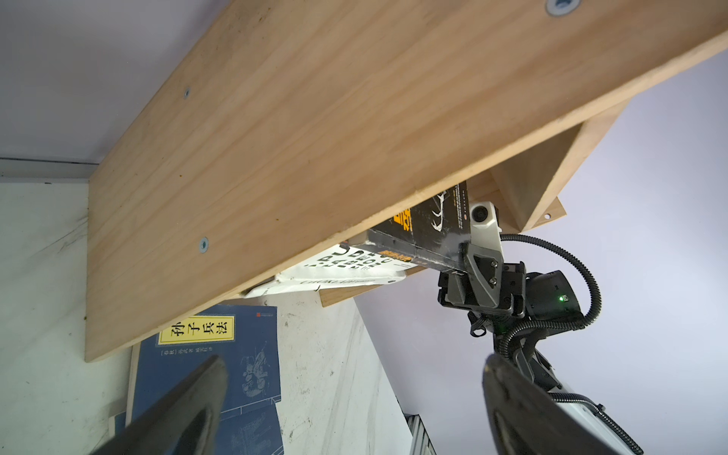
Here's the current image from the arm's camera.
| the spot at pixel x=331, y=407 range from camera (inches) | 19.3 |
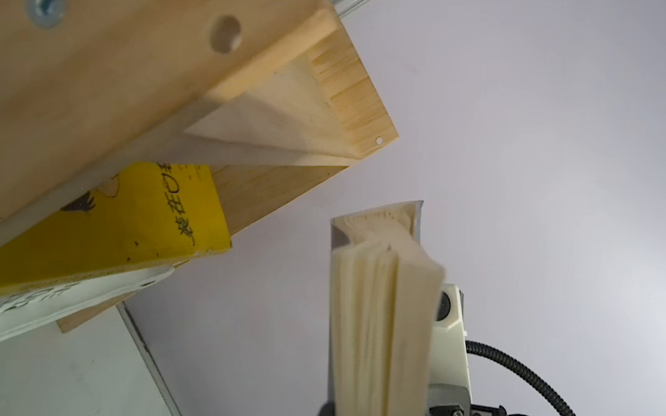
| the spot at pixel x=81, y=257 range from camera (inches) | 8.1 |
